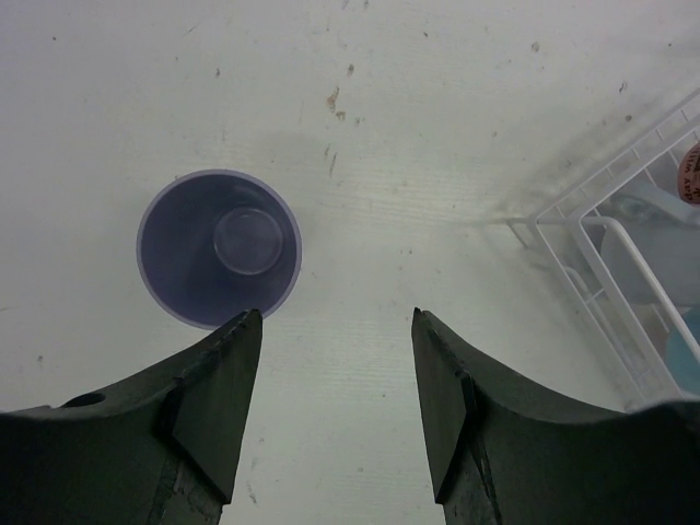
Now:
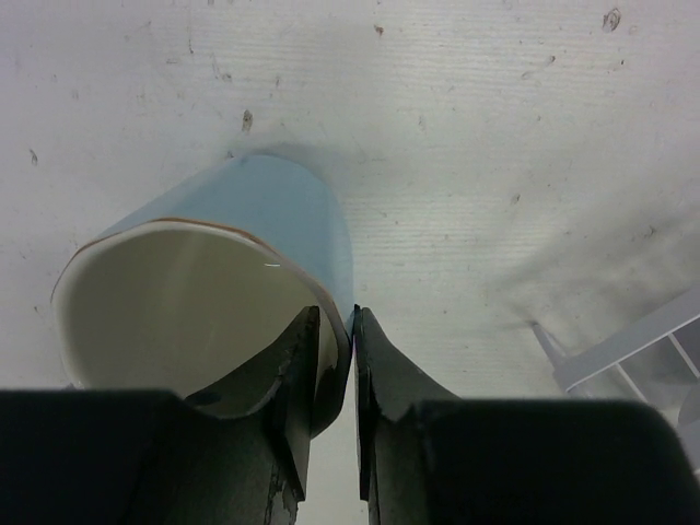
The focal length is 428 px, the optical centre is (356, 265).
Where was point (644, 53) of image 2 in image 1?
[552, 64]
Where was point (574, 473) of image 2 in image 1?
on the gripper
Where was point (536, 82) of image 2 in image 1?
[502, 70]
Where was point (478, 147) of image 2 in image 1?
[474, 100]
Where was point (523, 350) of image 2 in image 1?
[503, 240]
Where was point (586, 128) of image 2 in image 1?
[529, 97]
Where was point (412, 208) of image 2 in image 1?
[438, 131]
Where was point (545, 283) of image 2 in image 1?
[513, 190]
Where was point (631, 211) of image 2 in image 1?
[556, 148]
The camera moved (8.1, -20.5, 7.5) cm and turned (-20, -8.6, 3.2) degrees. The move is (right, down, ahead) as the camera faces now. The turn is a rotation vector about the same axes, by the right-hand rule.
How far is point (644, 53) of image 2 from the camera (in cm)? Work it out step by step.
Same point in image 1: (552, 64)
Lens distortion: small
Corrected for the turn = (552, 64) rotated by (20, 8.6, -3.2) degrees = (693, -224)
Shift in y = -224 - 53 = -277 px
Pixels from centre = -224 - 265 = -489 px
Depth = (focal length * move down - pixels from centre * move ahead) / shift = (428 * (-20.5) - (-489) * 7.5) / (-277) = (-8774 - (-3667.5)) / (-277) = -5106.5 / (-277) = 18.4 cm
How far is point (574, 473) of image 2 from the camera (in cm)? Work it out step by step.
Same point in image 1: it moves with the camera, so can't triangulate
Estimated depth ≈ 3.3 cm
